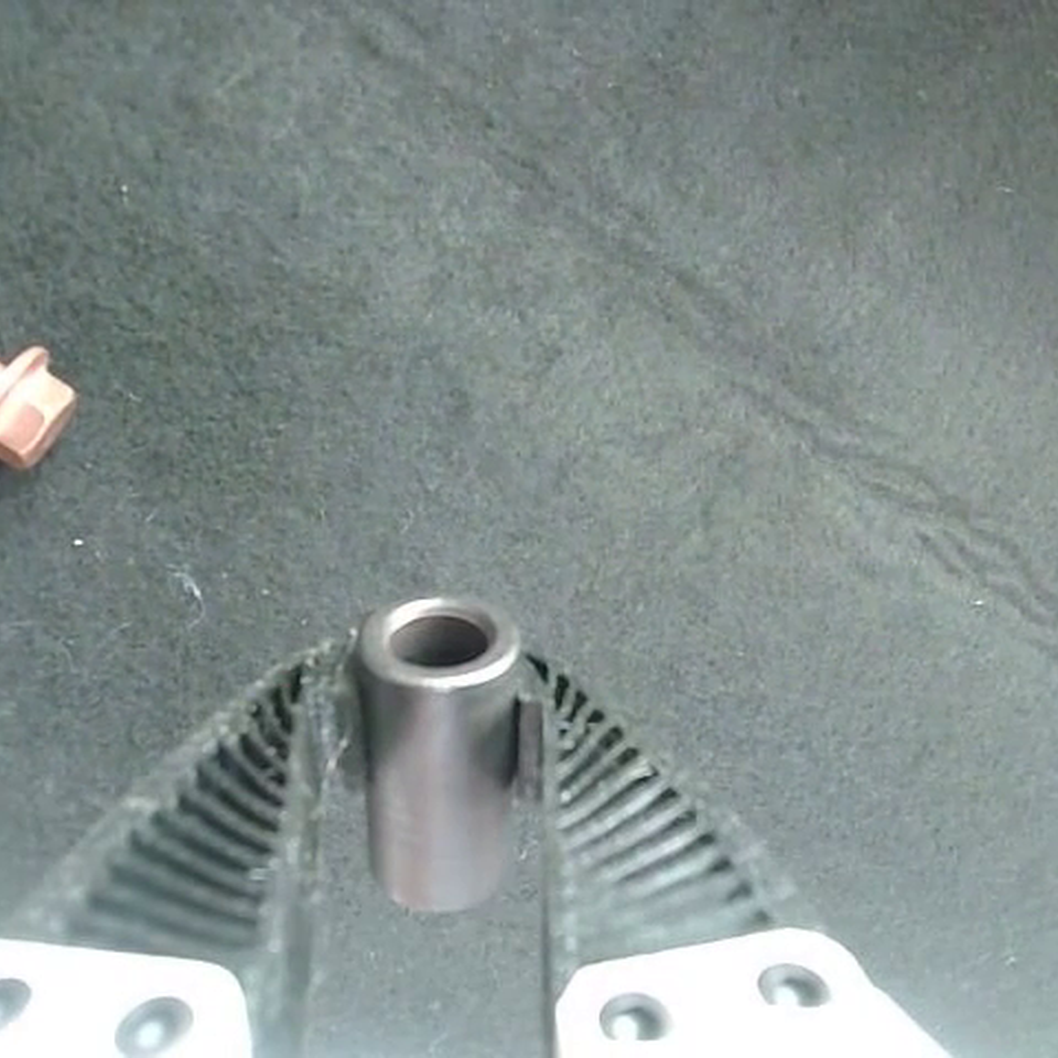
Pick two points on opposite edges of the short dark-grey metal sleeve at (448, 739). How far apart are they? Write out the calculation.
Actual size ≈ 4.1 cm
Endpoints: (448, 600), (448, 911)
Size in pixels = 911 - 600 = 311 px
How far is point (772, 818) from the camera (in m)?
0.234
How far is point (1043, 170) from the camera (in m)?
0.273
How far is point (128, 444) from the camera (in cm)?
17.8
